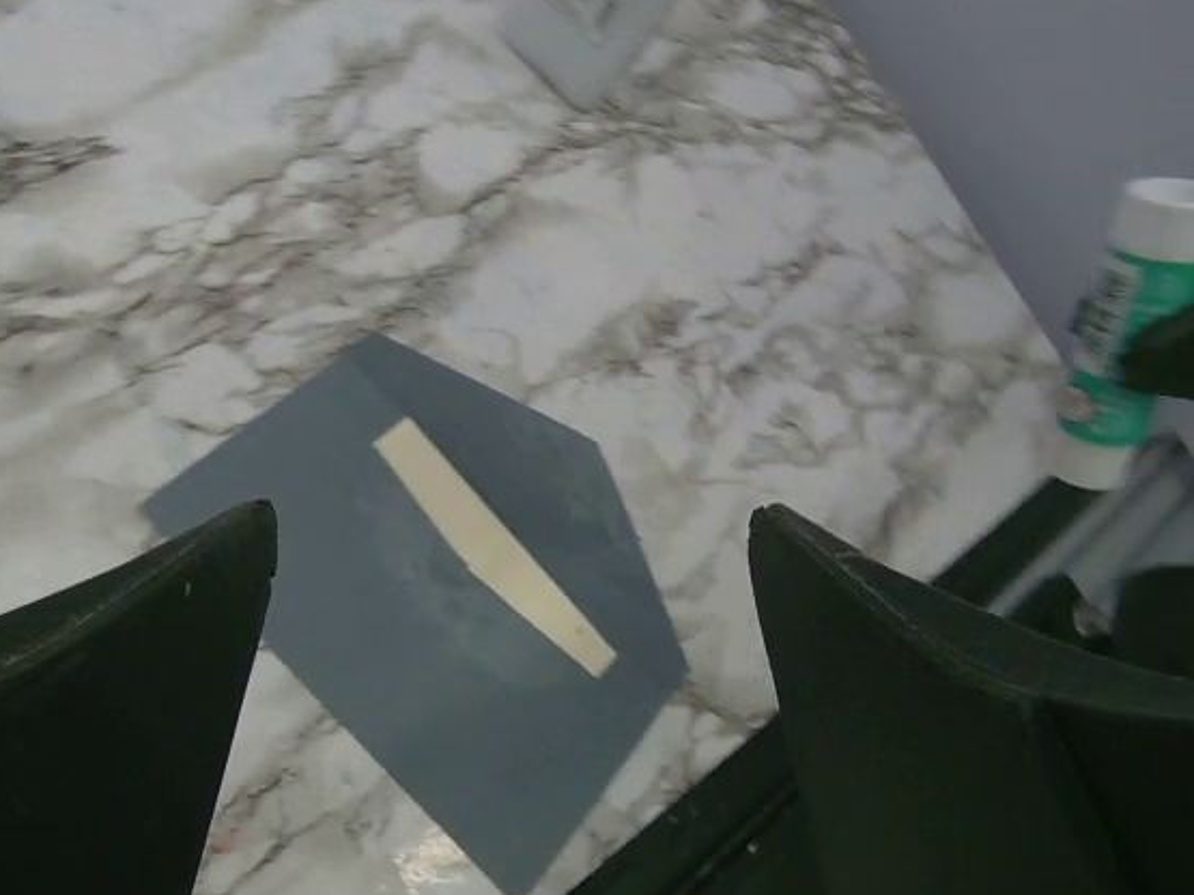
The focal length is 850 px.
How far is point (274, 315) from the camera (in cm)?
38.1
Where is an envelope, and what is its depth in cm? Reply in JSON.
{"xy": [470, 612], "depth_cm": 36.7}
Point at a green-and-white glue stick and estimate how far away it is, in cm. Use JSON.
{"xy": [1169, 222], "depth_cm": 17.4}
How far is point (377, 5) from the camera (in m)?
0.47
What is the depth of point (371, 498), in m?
0.37
